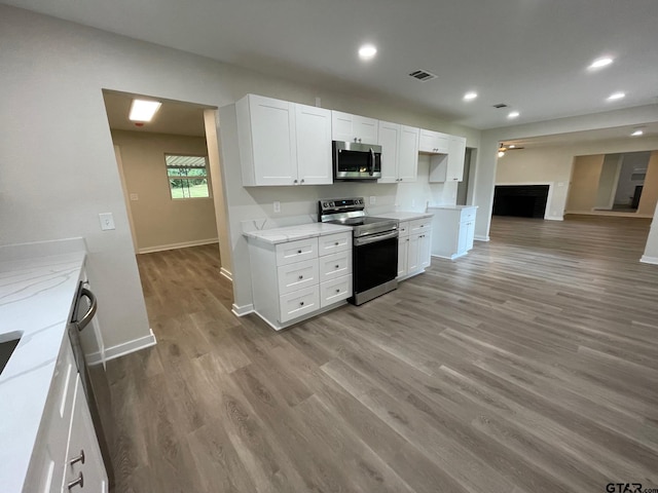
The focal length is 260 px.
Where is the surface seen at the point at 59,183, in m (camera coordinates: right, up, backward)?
(-1.95, 0.46, -1.91)

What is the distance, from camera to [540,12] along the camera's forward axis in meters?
1.85

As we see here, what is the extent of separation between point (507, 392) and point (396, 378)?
745 millimetres

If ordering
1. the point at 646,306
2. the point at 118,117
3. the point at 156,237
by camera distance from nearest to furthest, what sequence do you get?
the point at 646,306, the point at 118,117, the point at 156,237

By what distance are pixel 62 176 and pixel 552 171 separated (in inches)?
470

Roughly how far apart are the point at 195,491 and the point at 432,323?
2267 millimetres

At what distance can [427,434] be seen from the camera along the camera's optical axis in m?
1.54

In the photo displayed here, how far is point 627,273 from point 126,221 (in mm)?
6455

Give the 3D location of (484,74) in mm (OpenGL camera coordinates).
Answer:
(1709, 1889, -2902)

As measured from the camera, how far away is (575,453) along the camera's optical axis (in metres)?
1.42

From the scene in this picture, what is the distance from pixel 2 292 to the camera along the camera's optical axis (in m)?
1.30

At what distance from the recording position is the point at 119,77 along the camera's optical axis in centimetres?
204

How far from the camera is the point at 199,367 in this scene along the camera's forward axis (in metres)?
2.14

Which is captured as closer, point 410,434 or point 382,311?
point 410,434

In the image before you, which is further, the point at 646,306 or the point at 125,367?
the point at 646,306

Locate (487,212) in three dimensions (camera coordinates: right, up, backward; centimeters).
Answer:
(366, 79, -609)

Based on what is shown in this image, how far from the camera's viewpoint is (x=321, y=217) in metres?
3.27

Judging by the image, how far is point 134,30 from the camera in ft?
6.41

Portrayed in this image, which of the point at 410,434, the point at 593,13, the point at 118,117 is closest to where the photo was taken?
the point at 410,434

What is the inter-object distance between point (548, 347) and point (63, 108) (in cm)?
423

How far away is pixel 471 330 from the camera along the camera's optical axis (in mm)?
2582

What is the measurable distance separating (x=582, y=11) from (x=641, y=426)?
8.88 feet
